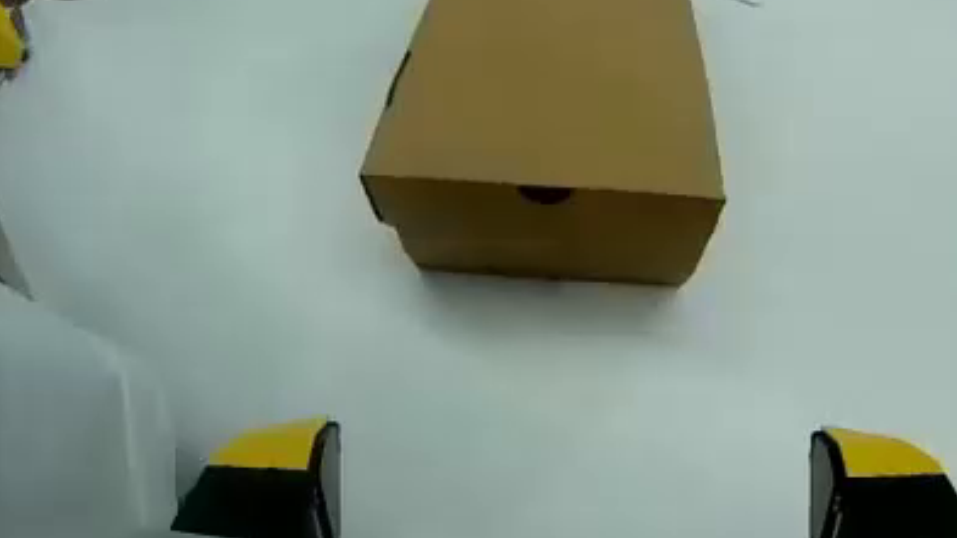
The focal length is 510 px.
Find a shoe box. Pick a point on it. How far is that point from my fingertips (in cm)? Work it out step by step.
Where the fingertips would meet: pixel (597, 412), depth: about 12.8 cm
Shoe box: pixel (558, 86), depth: about 23.7 cm
Forward = object depth - fingertip depth = 23.7 - 12.8 = 10.9 cm
Right of the fingertips: about -1.0 cm
Down from the fingertips: about -11.0 cm
Straight-line distance = sqrt(forward^2 + right^2 + down^2) = sqrt(10.9^2 + (-1.0)^2 + (-11.0)^2) = 15.5 cm
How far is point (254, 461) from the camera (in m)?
0.078
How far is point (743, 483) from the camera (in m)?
0.221
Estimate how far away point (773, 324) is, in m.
0.269
